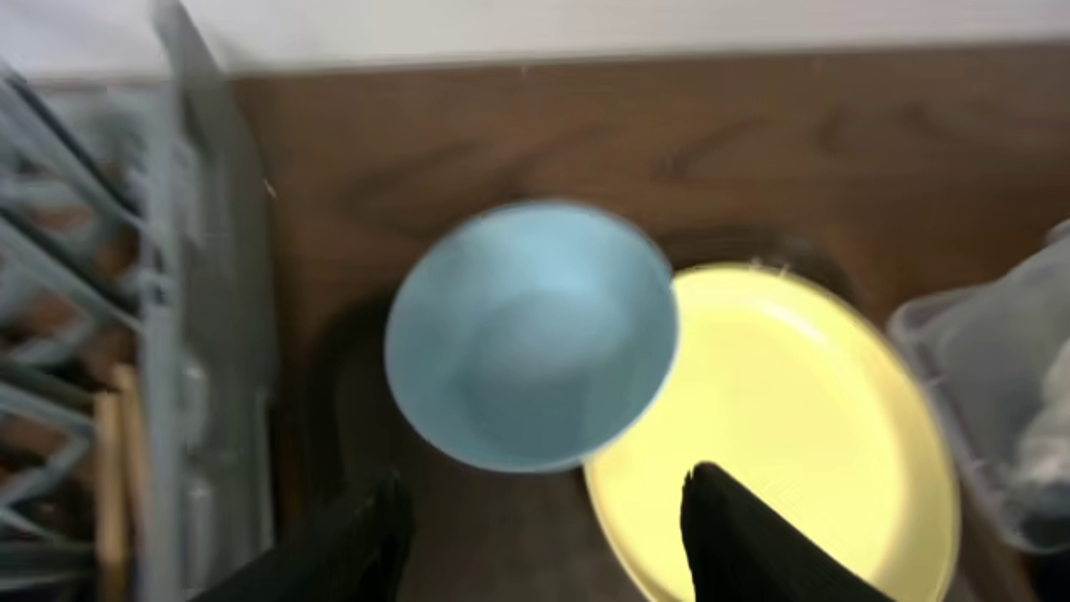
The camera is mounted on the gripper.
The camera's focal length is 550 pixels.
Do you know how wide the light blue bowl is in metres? 0.122
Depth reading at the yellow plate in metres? 0.277
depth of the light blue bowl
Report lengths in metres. 0.266
